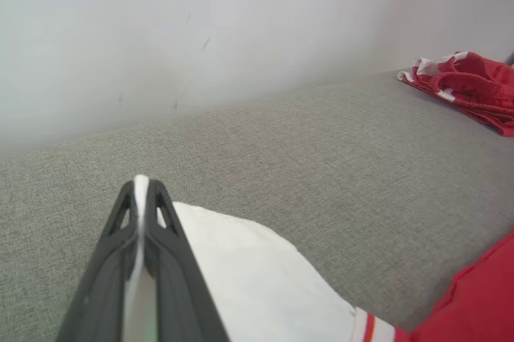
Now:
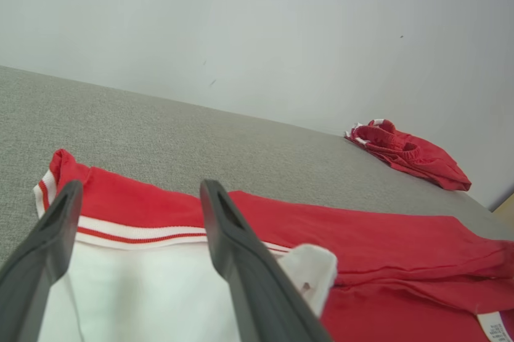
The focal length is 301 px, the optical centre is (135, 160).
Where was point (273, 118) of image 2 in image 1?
[287, 65]
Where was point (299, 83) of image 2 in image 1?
[320, 7]
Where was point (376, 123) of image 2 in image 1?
[458, 60]
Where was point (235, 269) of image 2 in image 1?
on the gripper
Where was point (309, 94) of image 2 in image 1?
[331, 19]
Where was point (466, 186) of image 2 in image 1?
out of view
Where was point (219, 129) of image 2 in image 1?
[313, 210]
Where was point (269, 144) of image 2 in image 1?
[398, 205]
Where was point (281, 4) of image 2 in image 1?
out of view
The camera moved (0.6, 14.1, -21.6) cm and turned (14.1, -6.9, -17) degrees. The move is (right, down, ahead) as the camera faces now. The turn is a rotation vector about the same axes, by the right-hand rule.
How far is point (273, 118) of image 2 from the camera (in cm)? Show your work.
Match in image 1: (287, 65)
Lens distortion: small
Corrected for the turn = (287, 65) rotated by (-14.1, 6.9, 17) degrees = (342, 192)
Disparity in y = 192 - 118 = 74 px
Pixels from centre = 192 - 160 = 32 px
Depth = (focal length * move down - pixels from centre * move ahead) / disparity = (301 * 14.1 - 32 * (-21.6)) / 74 = (4244.1 - (-691.2)) / 74 = 4935.3 / 74 = 66.7 cm
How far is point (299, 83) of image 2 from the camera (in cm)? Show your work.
Match in image 1: (320, 7)
Lens distortion: too large to triangulate
Estimated depth: about 62.7 cm
